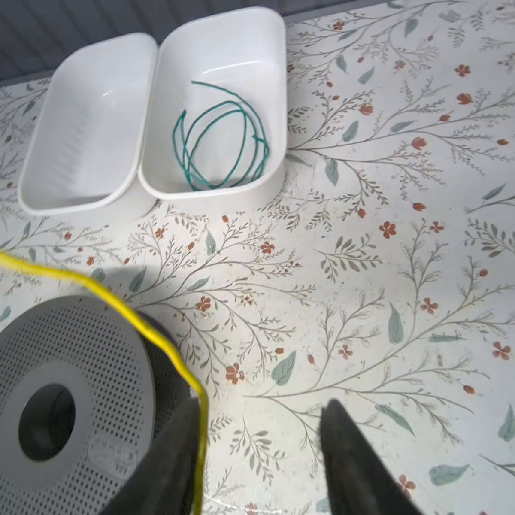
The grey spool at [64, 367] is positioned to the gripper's left.
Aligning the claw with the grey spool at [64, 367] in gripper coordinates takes 17.2 centimeters left and 11.2 centimeters down.
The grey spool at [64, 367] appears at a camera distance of 25.4 centimeters.
